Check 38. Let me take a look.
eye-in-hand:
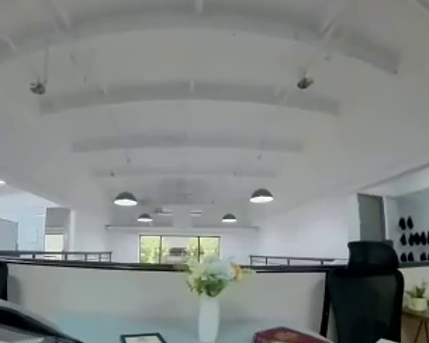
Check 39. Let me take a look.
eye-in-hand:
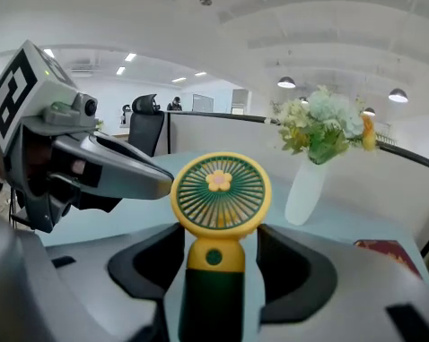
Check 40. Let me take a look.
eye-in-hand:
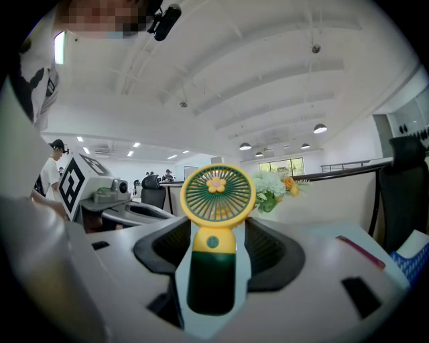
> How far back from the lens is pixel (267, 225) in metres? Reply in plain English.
The depth of pixel (267, 225) is 0.07 m.
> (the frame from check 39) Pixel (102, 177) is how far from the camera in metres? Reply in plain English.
The photo places pixel (102, 177) at a depth of 0.08 m.
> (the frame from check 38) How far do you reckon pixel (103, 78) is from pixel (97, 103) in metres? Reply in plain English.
A string stretched from pixel (103, 78) to pixel (97, 103) would measure 0.54 m.
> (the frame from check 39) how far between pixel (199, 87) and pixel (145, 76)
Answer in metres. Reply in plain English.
Between pixel (199, 87) and pixel (145, 76), the distance is 2.25 m.
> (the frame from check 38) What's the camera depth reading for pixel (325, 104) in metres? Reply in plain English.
Pixel (325, 104) sits 3.96 m from the camera.
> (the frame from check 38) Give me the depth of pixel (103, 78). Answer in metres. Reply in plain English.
The distance from the camera to pixel (103, 78) is 3.09 m.
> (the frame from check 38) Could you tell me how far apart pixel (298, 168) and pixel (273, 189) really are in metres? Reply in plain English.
The Euclidean distance from pixel (298, 168) to pixel (273, 189) measures 1.20 m.
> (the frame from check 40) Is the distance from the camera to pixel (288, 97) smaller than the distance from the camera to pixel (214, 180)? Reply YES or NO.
NO
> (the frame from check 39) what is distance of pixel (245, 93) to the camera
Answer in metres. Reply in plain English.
Pixel (245, 93) is at a depth of 4.89 m.
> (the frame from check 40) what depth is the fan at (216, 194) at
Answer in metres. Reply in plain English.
The estimated depth of the fan at (216, 194) from the camera is 0.09 m.
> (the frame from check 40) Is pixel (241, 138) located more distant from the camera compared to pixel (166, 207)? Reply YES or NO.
YES
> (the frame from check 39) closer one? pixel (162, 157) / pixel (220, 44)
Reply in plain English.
Comparing pixel (162, 157) with pixel (220, 44), the nearer to the camera is pixel (162, 157).
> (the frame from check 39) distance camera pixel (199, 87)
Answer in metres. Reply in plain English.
In camera coordinates, pixel (199, 87) has a depth of 4.98 m.
